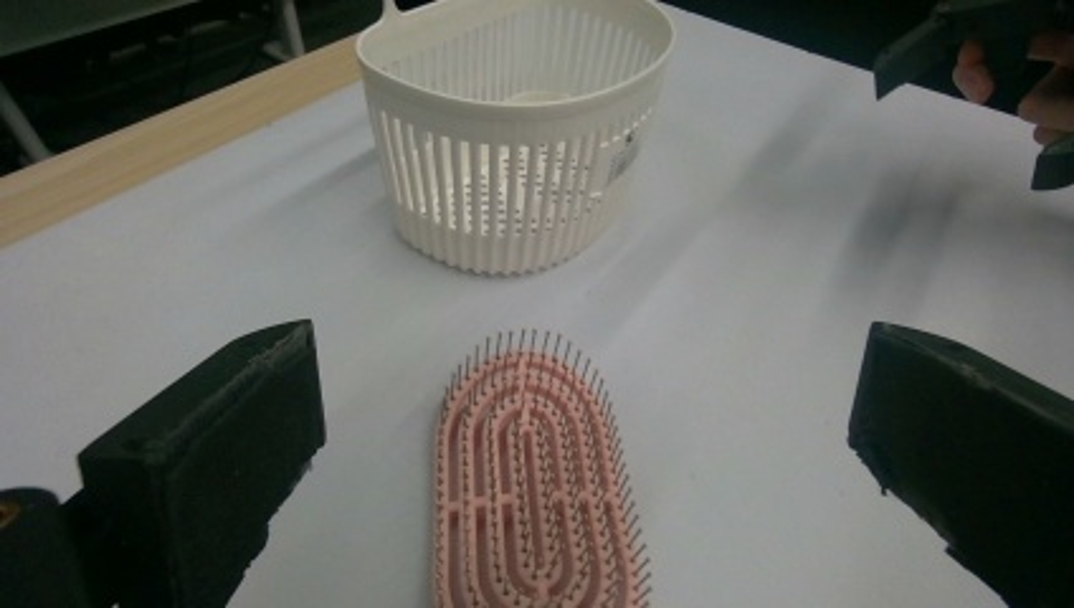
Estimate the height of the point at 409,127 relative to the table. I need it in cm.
8.2 centimeters
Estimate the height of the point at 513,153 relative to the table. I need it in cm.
8.1 centimeters
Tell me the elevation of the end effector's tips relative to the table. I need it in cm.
12.1 centimeters
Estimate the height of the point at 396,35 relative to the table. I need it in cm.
9.2 centimeters
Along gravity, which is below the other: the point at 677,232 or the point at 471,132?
The point at 677,232
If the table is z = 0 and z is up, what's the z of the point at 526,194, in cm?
5.8 centimeters
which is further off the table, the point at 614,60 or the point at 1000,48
The point at 1000,48
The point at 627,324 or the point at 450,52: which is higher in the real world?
The point at 450,52
